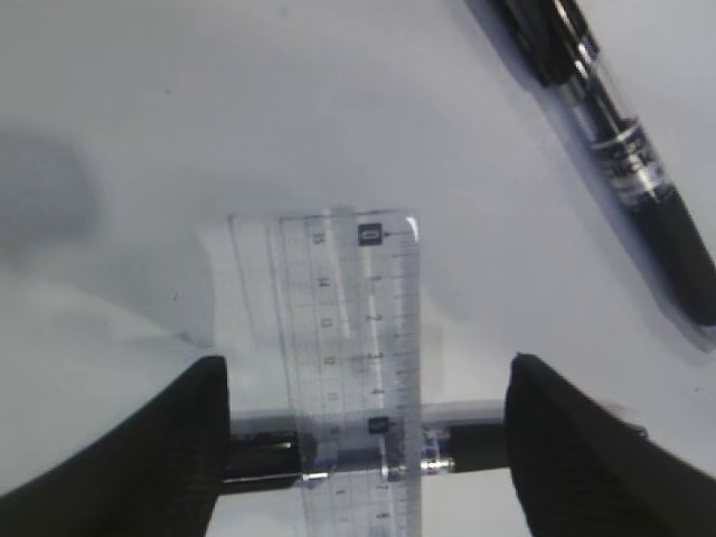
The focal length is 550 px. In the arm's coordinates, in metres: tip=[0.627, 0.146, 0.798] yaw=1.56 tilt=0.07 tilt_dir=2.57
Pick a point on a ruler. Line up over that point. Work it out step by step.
Ruler: pixel (352, 337)
Spot straight below the gripper: (364, 345)
Offset right in the picture: about -0.003 m
Offset up in the picture: about 0.002 m
Picture right, in the arm's axes = (cos(yaw), sin(yaw)) = (cos(1.56), sin(1.56)) = (0.011, 1.000)
Picture up, in the arm's axes = (-sin(yaw), cos(yaw)) = (-1.000, 0.011)
Move = offset right * picture right + offset up * picture up = -0.003 * (0.011, 1.000) + 0.002 * (-1.000, 0.011) = (-0.002, -0.003) m
Goal = tip + move = (0.627, 0.146) + (-0.002, -0.003) = (0.625, 0.143) m
Distance to move = sqrt((-0.002)^2 + (-0.003)^2) = 0.004 m
Already lined up (within 0.02 m)? 0.004 < 0.02, so yes
